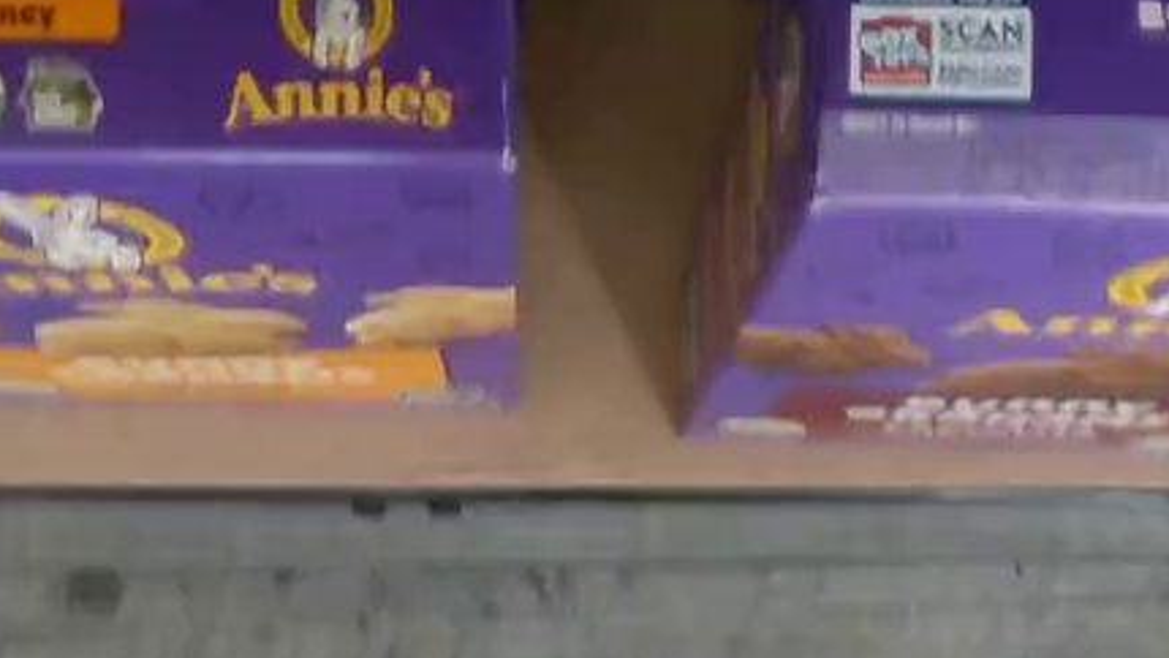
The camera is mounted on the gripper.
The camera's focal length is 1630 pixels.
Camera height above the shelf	42.5 centimetres.
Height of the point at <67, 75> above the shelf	20.2 centimetres.
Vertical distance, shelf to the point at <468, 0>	20.2 centimetres.
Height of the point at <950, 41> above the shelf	20.3 centimetres.
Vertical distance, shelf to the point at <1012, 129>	20.3 centimetres.
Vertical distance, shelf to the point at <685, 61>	0.0 centimetres.
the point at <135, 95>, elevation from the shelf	20.1 centimetres.
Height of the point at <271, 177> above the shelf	19.4 centimetres.
